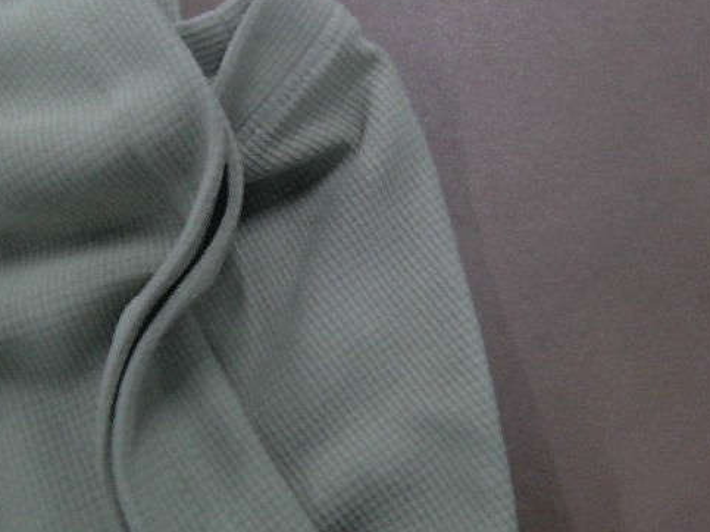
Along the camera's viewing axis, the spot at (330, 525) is 6.1 inches out.
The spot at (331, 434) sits 6.3 inches from the camera.
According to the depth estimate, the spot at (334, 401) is 6.4 inches from the camera.
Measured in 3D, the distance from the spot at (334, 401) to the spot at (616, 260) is 3.0 inches.
